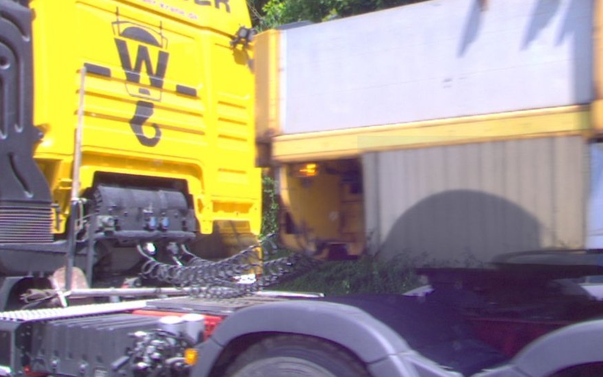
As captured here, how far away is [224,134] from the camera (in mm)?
5753

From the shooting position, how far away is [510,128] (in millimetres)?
1990

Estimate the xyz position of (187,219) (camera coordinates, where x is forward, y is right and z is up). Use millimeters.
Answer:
(5393, -864, -235)

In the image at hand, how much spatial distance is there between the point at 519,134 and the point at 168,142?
3.78 meters

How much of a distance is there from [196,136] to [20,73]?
143 cm

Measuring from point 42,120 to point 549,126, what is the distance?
11.8ft

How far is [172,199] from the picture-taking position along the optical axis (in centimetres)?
536

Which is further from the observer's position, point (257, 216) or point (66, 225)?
point (257, 216)

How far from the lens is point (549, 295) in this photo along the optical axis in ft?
11.1

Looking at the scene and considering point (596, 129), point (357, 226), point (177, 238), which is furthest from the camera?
point (177, 238)

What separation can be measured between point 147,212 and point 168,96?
911 millimetres

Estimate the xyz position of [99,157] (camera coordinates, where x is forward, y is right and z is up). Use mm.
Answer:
(4981, -1383, 203)

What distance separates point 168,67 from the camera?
5371mm

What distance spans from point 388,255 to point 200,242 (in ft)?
11.0

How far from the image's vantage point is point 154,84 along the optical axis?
5331 mm

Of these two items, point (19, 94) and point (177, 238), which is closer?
point (19, 94)

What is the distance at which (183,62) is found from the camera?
5.53 meters

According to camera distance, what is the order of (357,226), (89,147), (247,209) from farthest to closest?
(247,209) → (89,147) → (357,226)

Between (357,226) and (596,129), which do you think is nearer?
(596,129)

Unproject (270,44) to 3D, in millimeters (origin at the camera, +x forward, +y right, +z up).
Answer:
(2718, -112, 542)

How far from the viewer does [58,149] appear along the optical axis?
4.67 m

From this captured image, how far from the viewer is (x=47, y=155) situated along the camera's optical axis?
4636mm

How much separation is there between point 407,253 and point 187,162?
3.07m
